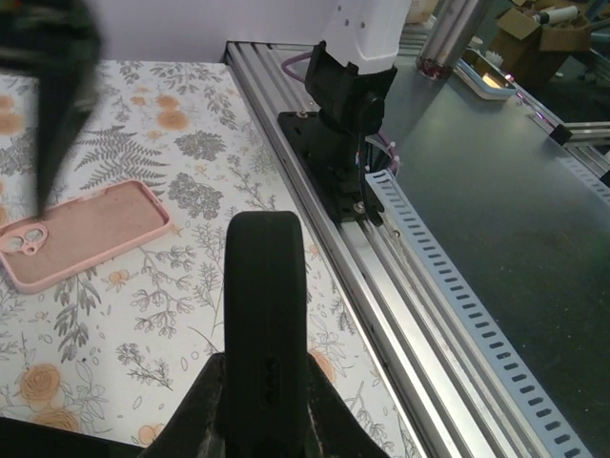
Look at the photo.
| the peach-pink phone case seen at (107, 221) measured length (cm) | 15.4 |
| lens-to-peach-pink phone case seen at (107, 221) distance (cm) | 40.6 |
